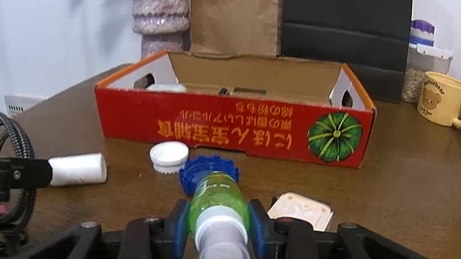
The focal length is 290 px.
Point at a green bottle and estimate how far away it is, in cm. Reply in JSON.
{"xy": [219, 212], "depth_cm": 11.5}
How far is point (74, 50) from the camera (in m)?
0.834
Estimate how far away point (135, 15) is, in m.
0.593
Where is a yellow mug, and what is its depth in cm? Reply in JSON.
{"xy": [444, 98], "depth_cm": 39.0}
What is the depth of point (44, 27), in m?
0.833
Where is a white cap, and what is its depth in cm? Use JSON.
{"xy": [169, 157], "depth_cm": 29.3}
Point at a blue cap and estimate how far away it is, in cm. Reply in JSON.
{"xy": [197, 168], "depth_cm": 26.0}
